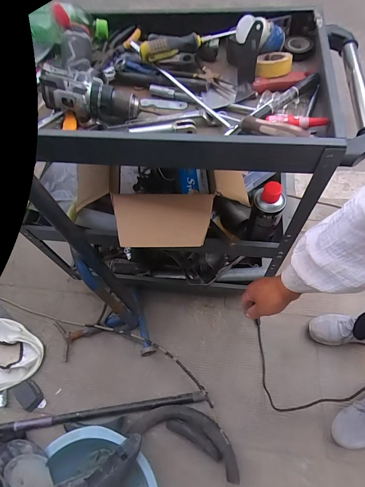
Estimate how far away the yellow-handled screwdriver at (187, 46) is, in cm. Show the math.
Edges: (139, 52), (235, 32)
Actual size parallel to the image plane ≈ 17.7 cm
Size in the image = √((235 − 139)² + (52 − 32)²) = 98 px
Focal length ≈ 290 px
Depth = focal length × actual size / size in the image = 290 × 17.7 / 98 = 52.4 cm
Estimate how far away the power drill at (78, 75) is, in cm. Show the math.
Edges: (65, 31), (132, 119)
Actual size parallel to the image plane ≈ 20.1 cm
Size in the image = √((132 − 65)² + (119 − 31)²) = 111 px
Depth = focal length × actual size / size in the image = 290 × 20.1 / 111 = 52.5 cm
